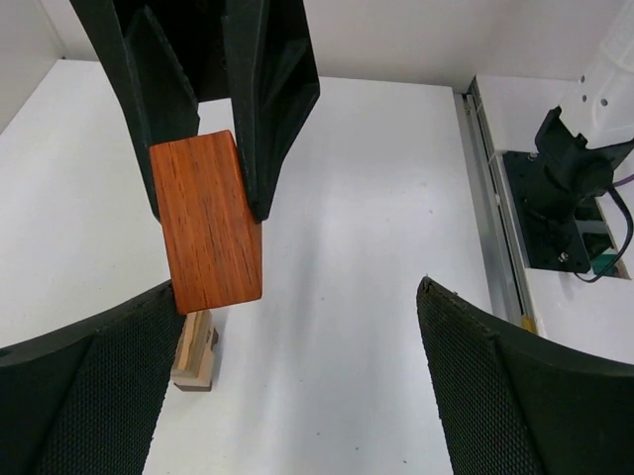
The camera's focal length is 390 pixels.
### Could you estimate how far pixel [404, 59] is from the camera in meters? A rough figure will do. Tell me briefly.
Pixel [404, 59] is at a depth of 0.66m.

### Is distance camera to pixel [204, 333] smaller than 0.2m? True or false?
false

### Which of pixel [127, 375] and pixel [123, 43] is at the greater distance from the camera? Tell me briefly.
Between pixel [127, 375] and pixel [123, 43], the one lying at greater depth is pixel [123, 43].

### From where the camera stands, is pixel [245, 209] or pixel [232, 436] closer? Tell me briefly.
The nearer to the camera, of pixel [245, 209] and pixel [232, 436], is pixel [245, 209].

### How far does the camera sit from pixel [143, 56] in meters? A rough figure will do. Tell me briefly.
Relative to the camera, pixel [143, 56] sits at a depth of 0.14m.

### How far from pixel [127, 375] is pixel [143, 56] in meters? A rough figure will do. Tell me briefly.
A string stretched from pixel [143, 56] to pixel [127, 375] would measure 0.11m.

